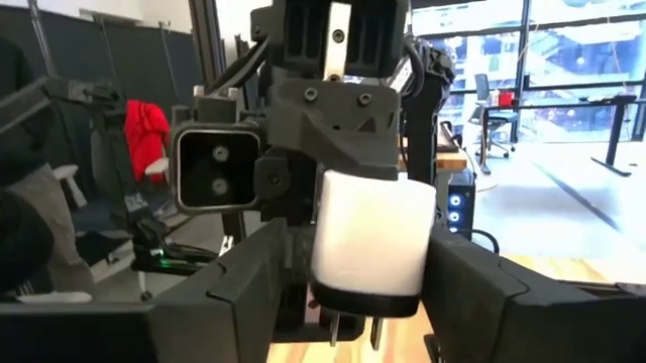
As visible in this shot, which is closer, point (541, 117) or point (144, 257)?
point (144, 257)

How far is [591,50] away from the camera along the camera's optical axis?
3536 mm

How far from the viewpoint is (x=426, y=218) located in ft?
0.29

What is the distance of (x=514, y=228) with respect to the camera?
7.718ft

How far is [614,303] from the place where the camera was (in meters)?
0.04

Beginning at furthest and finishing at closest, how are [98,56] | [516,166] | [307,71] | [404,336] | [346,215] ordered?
1. [516,166]
2. [98,56]
3. [404,336]
4. [307,71]
5. [346,215]

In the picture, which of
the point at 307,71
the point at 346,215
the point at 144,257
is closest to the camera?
the point at 346,215

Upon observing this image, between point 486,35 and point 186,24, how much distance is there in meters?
3.30

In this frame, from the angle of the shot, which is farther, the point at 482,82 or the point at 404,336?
the point at 482,82

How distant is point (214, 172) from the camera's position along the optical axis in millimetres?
168

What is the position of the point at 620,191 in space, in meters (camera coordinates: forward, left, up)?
(2.791, -2.570, -0.110)

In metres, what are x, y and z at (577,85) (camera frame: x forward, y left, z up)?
(3.659, -2.893, 1.050)

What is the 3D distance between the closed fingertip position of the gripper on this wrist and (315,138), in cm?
4.1

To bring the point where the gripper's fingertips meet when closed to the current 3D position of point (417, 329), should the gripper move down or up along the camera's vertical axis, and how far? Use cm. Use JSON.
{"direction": "down", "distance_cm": 22.4}

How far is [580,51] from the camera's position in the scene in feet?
11.70

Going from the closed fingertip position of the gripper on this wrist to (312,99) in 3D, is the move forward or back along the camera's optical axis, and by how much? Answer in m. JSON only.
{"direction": "forward", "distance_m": 0.025}

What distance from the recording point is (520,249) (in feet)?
6.89

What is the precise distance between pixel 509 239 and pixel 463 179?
0.53m

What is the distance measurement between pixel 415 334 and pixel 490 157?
402.1 centimetres

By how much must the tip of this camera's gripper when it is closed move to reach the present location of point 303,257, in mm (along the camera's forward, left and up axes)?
(38, 19, -17)

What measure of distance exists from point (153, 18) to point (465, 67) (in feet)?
11.25

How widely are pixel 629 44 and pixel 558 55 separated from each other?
2.077ft

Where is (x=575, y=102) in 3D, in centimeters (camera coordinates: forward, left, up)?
(365.4, -286.5, 85.6)

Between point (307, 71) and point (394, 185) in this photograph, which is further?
point (307, 71)

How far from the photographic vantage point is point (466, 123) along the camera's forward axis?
390.0 cm

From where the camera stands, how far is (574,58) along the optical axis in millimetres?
3597

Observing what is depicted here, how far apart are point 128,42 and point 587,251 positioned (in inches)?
142.31
